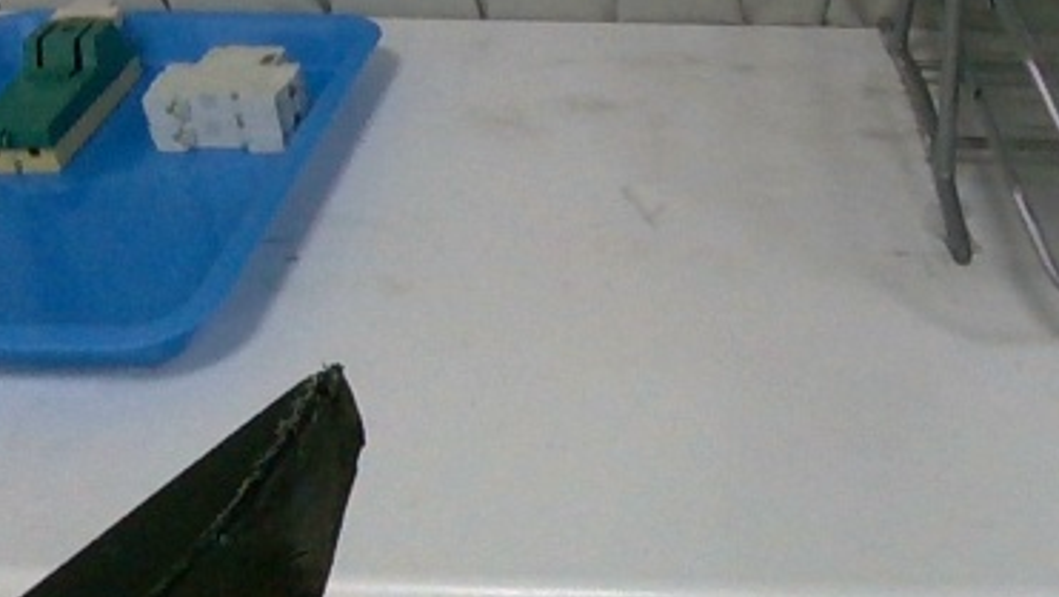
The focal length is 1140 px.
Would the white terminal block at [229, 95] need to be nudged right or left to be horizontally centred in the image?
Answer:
right
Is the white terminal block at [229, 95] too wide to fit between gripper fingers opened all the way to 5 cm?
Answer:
yes
